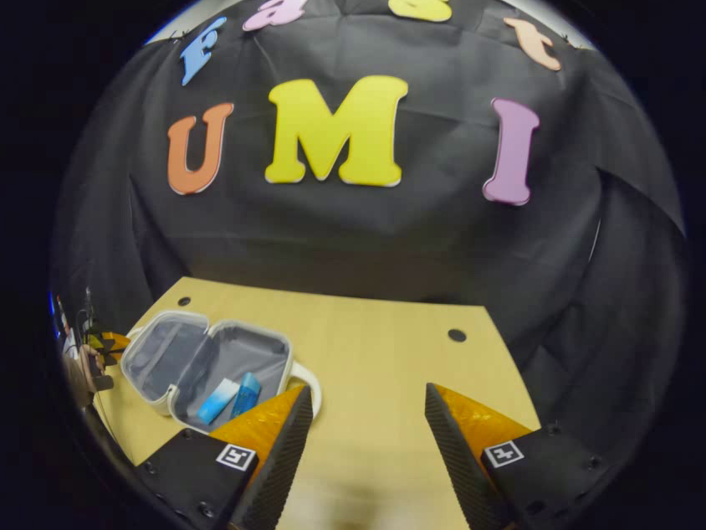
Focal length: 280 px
the point at column 333, row 109 camera distance (meters) = 0.555
true distance the wooden table at column 376, row 347 to the light blue tube at column 217, row 400 (meters) = 0.367
farther from camera (the light blue tube at column 217, row 400 vs the wooden table at column 376, row 347) = wooden table
d(the point at column 420, row 238, the point at column 430, row 368) (meters) = 0.353
the point at column 420, row 238 camera distance (meters) = 0.666
depth to the point at column 424, row 445 (meters) = 0.351
which nearer the point at column 555, row 312 or the point at column 430, row 368 = point at column 430, row 368
